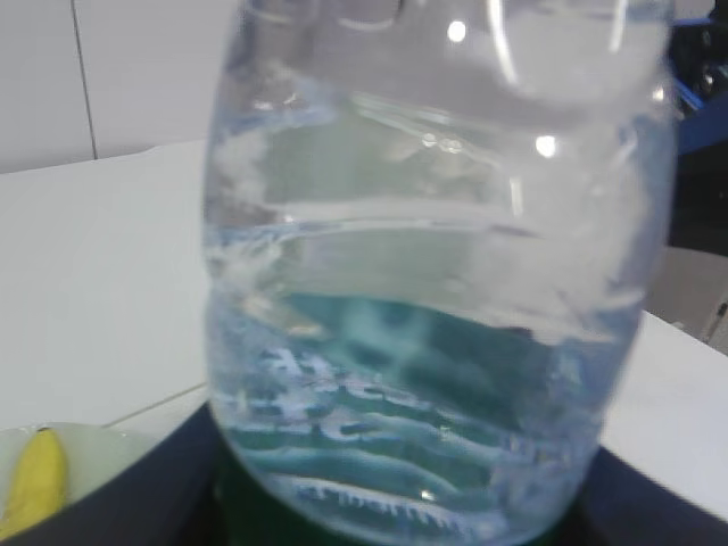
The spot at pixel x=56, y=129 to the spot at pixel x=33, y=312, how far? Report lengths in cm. Approximately 40.9 cm.
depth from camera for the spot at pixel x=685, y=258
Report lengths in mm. Approximately 1724 mm.
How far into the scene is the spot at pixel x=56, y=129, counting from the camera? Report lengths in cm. Approximately 92.2 cm.
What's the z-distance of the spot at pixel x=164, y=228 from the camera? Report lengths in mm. Approximately 826 mm.
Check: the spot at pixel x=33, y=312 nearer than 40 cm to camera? Nope.
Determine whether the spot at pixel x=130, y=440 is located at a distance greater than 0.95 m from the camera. Nope.
